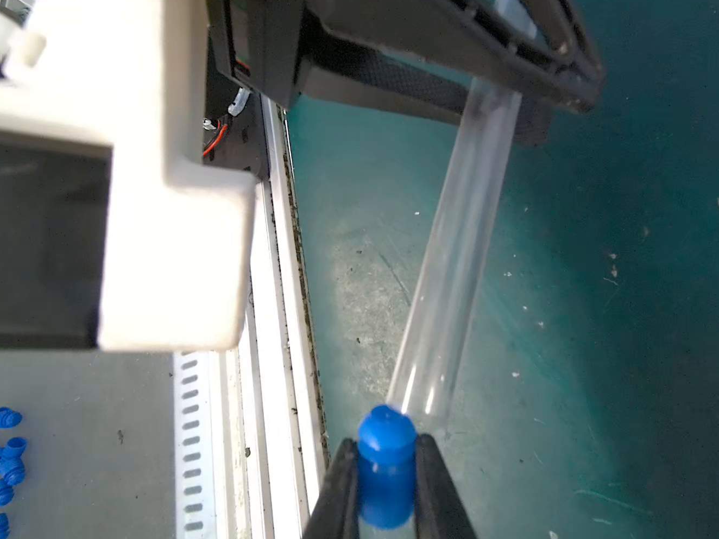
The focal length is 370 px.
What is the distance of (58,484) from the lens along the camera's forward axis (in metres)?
0.361

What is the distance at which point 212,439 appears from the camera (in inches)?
11.62

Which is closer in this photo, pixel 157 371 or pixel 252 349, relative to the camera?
pixel 252 349

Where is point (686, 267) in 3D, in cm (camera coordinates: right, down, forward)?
(17.5, -0.1, 18.7)

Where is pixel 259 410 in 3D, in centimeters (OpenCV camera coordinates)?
(-7.5, 9.9, 28.6)

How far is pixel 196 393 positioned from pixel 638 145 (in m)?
0.358

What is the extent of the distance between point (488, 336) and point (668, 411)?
0.093 meters

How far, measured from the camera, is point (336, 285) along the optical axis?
27.7 centimetres

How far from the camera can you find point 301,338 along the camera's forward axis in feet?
0.919

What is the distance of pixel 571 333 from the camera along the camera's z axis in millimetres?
204

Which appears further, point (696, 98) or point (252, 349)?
point (252, 349)

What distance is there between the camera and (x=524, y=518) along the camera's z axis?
19.7 centimetres

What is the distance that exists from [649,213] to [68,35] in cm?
25.5

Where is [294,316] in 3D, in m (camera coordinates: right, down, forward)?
(-0.049, 0.033, 0.287)

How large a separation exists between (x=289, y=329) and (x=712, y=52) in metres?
0.319

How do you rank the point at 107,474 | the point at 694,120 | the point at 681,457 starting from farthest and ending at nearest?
1. the point at 107,474
2. the point at 694,120
3. the point at 681,457

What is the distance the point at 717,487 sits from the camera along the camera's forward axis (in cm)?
16.7

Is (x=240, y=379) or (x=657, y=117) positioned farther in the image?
(x=240, y=379)

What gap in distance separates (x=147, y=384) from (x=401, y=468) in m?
0.327

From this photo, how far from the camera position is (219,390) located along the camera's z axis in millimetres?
303

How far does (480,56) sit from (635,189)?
0.571ft

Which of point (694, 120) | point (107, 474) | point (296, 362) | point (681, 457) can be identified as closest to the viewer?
point (681, 457)

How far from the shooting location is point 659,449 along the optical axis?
7.01 inches
